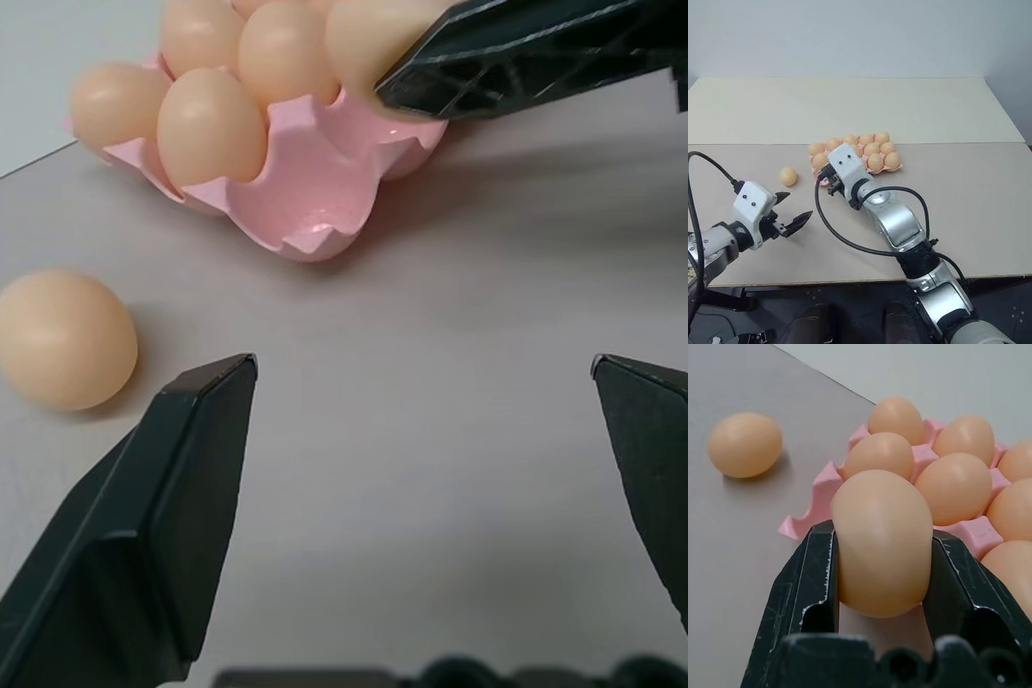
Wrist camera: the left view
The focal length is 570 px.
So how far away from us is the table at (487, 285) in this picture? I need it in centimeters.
About 19.1 cm.
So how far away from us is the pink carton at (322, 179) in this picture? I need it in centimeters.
About 21.0 cm.
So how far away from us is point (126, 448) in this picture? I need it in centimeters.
About 7.0 cm.
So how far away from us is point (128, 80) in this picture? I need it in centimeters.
About 22.2 cm.
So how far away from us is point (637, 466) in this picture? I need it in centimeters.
About 8.8 cm.
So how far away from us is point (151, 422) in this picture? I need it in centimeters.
About 7.4 cm.
